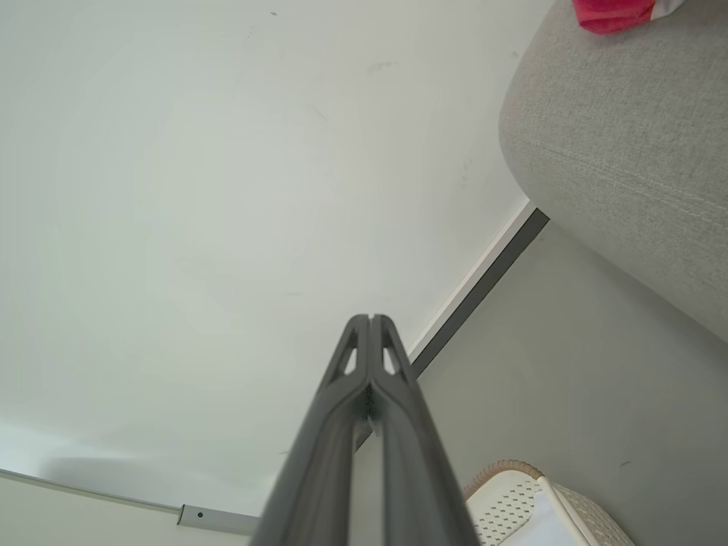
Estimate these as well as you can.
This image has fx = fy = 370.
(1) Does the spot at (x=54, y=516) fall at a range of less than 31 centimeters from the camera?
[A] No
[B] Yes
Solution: [A] No
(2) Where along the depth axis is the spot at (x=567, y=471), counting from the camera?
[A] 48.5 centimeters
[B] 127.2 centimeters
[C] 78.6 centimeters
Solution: [A] 48.5 centimeters
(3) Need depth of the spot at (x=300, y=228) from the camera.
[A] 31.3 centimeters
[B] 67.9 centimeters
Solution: [B] 67.9 centimeters
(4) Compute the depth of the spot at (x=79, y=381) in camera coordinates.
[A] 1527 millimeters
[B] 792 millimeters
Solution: [B] 792 millimeters
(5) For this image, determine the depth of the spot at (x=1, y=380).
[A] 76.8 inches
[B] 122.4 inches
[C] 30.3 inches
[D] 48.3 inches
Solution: [C] 30.3 inches
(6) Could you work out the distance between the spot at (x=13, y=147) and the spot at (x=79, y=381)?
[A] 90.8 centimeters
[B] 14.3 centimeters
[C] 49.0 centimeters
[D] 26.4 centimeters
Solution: [C] 49.0 centimeters
